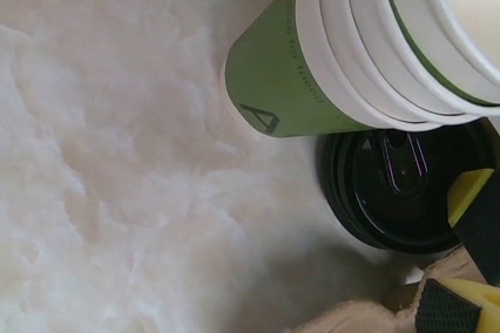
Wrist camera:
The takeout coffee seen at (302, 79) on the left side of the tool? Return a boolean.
False

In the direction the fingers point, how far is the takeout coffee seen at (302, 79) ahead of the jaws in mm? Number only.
106

